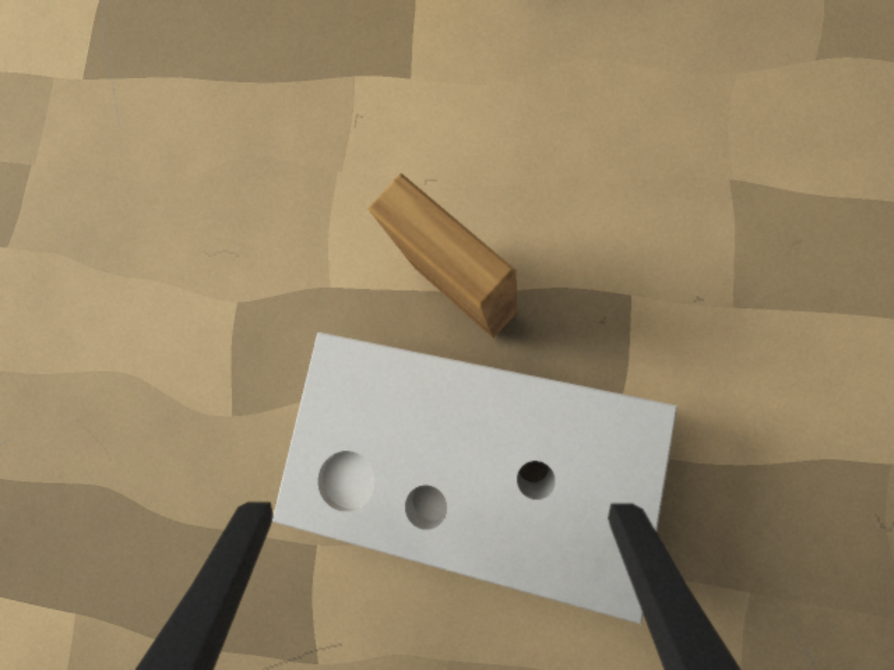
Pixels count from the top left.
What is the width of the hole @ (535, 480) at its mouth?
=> 1.0 centimeters.
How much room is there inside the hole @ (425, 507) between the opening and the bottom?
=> 1.0 centimeters.
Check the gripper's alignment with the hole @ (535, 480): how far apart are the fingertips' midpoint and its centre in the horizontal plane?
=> 1.9 centimeters.
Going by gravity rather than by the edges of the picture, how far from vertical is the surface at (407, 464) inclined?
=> 90 degrees.
